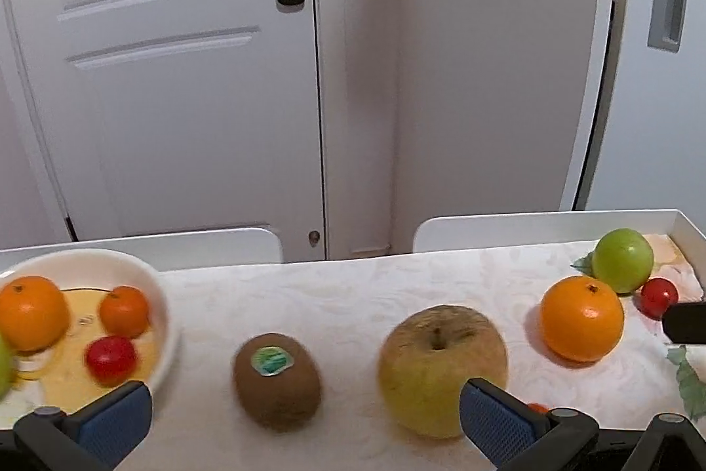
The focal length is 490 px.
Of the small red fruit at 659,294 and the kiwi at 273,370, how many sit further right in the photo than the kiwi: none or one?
One.

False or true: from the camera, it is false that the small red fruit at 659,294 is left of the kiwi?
True.

